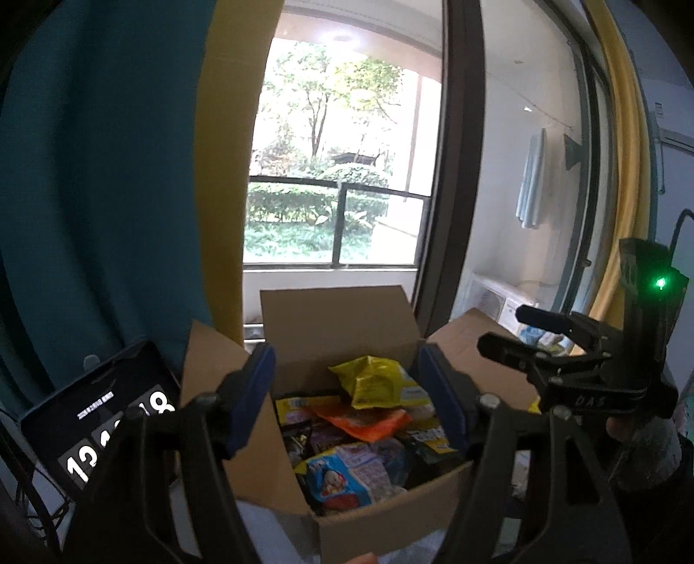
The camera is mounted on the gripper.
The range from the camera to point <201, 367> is 21.0 cm.
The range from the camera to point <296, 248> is 189.1 cm.
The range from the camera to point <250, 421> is 8.0 cm.
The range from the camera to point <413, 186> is 208.7 cm.
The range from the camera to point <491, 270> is 221.4 cm.
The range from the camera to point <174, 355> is 28.5 cm.
